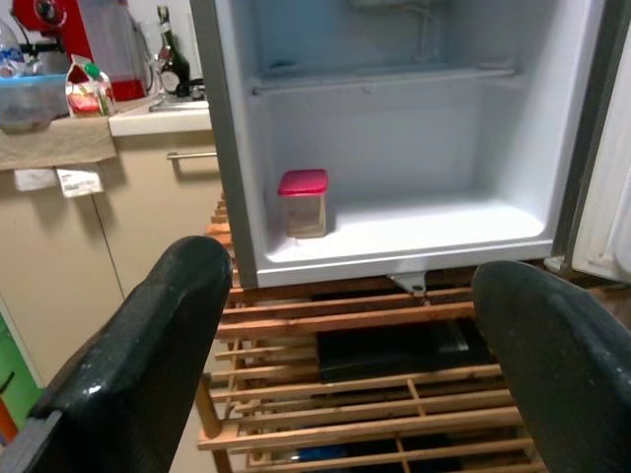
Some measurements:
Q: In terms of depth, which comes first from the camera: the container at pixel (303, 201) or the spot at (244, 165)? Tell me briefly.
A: The nearer one is the spot at (244, 165).
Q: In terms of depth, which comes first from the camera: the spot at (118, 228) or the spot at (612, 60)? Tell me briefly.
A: The nearer one is the spot at (612, 60).
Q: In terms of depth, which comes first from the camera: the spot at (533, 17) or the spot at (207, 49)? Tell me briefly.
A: The nearer one is the spot at (207, 49).
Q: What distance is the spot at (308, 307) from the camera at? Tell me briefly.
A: Maybe 45.5 centimeters.
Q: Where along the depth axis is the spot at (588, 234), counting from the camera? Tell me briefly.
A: 42.7 centimeters, roughly.
